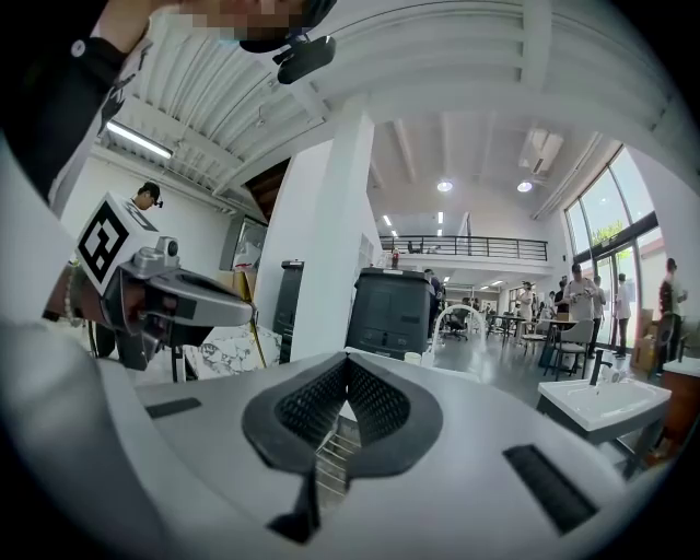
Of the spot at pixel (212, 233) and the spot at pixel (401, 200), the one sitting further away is the spot at pixel (401, 200).
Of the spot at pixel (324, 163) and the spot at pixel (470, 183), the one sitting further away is the spot at pixel (470, 183).
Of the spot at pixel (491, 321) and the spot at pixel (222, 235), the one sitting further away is the spot at pixel (491, 321).
